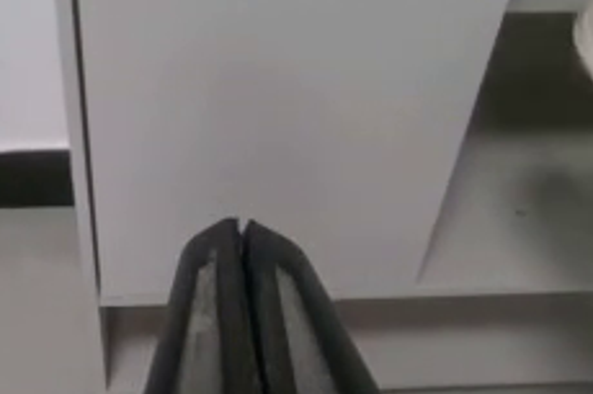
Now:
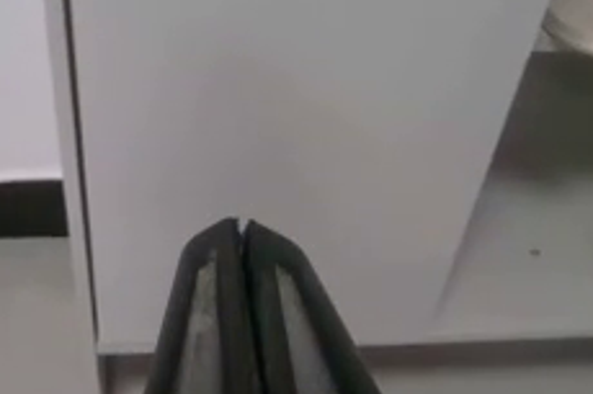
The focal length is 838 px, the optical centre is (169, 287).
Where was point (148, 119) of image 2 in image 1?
[147, 72]
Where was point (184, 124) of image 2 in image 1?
[181, 77]
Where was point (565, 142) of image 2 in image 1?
[548, 111]
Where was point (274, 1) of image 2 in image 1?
out of view
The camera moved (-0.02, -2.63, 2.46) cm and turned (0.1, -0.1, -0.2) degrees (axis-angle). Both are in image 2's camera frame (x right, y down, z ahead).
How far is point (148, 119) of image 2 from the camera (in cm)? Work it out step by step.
Match in image 1: (147, 72)
Lens distortion: small
Without the rotation = (147, 72) rotated by (-0.1, 0.1, 0.2) degrees = (149, 73)
Parallax in y = 73 - 119 = -46 px
Pixels from centre = 73 - 287 = -214 px
Depth = (focal length * move down - pixels from centre * move ahead) / parallax = (838 * (-2.63) - (-214) * 2.46) / (-46) = (-2203.94 - (-526.44)) / (-46) = -1677.5 / (-46) = 36.5 cm
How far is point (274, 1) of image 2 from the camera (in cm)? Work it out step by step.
Match in image 1: out of view, so can't triangulate
Depth by eye: about 32.5 cm
